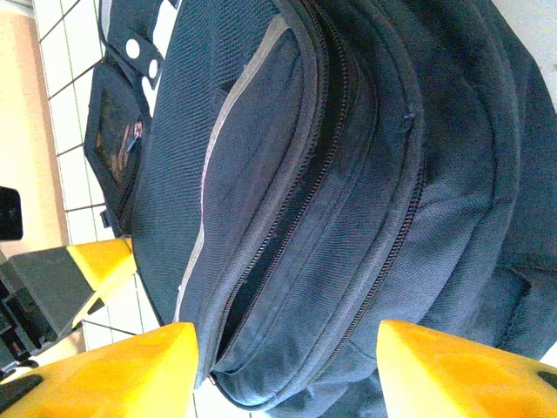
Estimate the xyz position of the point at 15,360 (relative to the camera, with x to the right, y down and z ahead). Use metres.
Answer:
(-0.168, 0.094, 0.217)

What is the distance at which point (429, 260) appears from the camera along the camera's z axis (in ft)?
0.440

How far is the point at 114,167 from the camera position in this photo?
13.87 inches

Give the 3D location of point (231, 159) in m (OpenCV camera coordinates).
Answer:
(-0.020, -0.023, 0.148)

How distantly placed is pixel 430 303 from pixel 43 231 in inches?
27.87

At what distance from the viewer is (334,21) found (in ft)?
0.436

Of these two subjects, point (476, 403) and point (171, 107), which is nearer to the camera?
point (476, 403)

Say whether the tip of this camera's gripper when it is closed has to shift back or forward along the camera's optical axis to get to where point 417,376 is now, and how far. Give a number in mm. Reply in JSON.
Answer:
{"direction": "back", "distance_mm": 26}

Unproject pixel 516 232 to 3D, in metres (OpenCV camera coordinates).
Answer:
(0.116, 0.009, 0.165)

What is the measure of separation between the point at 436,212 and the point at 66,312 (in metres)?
0.228

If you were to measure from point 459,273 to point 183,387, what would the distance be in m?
0.112

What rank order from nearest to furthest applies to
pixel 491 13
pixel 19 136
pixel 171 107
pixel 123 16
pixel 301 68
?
pixel 301 68, pixel 491 13, pixel 171 107, pixel 123 16, pixel 19 136

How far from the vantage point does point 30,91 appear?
0.638 meters

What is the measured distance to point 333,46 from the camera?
11.6cm

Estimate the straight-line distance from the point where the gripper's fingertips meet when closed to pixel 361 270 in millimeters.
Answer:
51

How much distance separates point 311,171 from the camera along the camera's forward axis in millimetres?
124

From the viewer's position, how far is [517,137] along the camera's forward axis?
122mm

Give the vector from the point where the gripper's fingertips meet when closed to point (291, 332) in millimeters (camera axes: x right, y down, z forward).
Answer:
(4, 23, 72)

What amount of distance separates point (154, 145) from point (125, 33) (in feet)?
0.406

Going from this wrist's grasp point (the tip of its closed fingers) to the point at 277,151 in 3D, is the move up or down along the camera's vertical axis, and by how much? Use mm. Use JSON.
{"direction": "up", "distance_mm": 57}

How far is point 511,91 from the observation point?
0.414ft

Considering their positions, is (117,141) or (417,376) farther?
(117,141)

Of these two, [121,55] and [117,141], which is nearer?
[121,55]

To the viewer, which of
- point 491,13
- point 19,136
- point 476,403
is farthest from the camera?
point 19,136

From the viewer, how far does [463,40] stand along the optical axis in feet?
0.428

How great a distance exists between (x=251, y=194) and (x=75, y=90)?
1.773 ft

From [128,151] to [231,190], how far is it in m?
0.219
